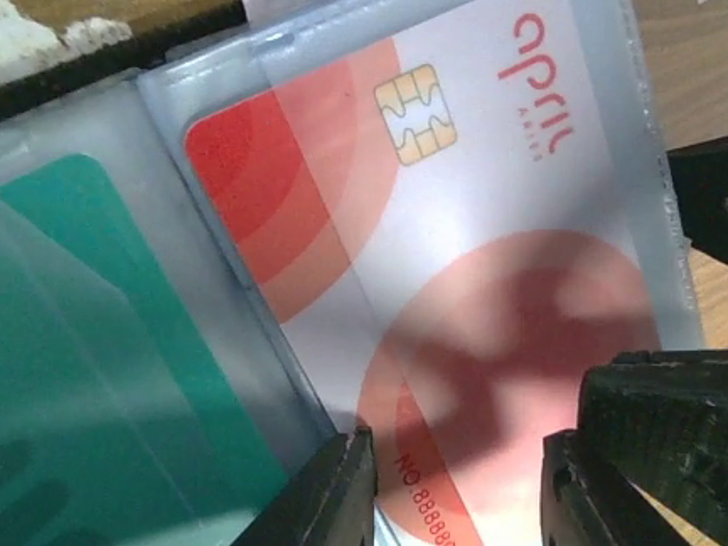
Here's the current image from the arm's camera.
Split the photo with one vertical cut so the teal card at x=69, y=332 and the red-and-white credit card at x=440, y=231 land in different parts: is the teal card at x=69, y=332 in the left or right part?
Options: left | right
left
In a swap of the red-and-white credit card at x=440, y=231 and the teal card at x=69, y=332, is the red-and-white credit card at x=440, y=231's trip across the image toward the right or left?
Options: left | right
left
